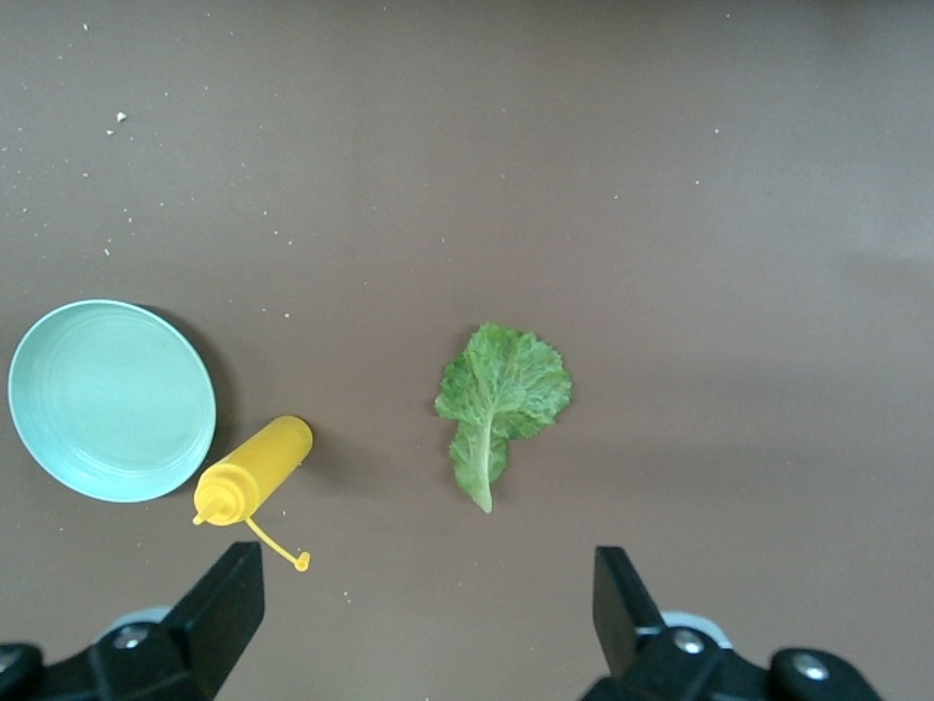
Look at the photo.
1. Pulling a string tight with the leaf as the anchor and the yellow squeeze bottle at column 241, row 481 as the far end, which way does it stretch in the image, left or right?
left
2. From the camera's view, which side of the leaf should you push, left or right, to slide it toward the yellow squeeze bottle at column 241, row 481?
right
